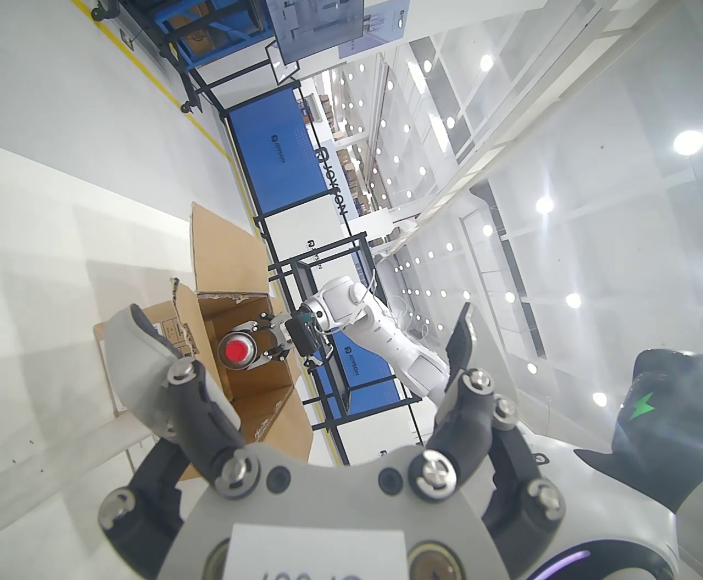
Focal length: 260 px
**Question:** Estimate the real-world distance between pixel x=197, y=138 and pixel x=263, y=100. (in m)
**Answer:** 1.406 m

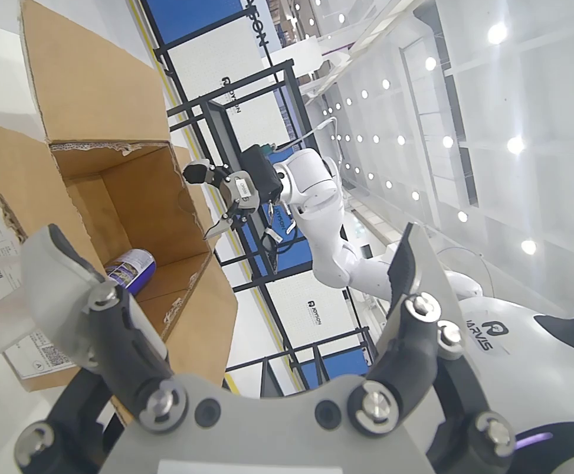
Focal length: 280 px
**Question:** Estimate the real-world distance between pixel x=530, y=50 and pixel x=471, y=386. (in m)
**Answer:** 5.318 m

